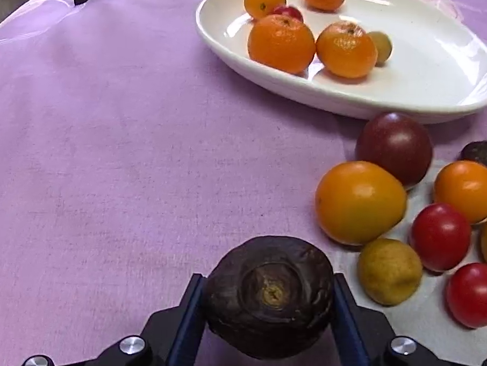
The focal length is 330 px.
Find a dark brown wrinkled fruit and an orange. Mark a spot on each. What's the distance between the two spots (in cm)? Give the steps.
Dark brown wrinkled fruit: pixel (266, 297), depth ≈ 10.1 cm
Orange: pixel (359, 200), depth ≈ 13.1 cm
Offset across the image ≈ 4.9 cm
Depth offset = 13.1 − 10.1 = 3.0 cm
Straight-line distance = √(offset across the image² + depth offset²) = √(4.9² + 3.0²) = 5.7 cm
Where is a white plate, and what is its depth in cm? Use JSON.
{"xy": [439, 74], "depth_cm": 23.7}
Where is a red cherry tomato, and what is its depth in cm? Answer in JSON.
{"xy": [475, 288], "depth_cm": 11.7}
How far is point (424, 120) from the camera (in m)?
0.172
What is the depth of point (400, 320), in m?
0.129
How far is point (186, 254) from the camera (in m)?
0.144
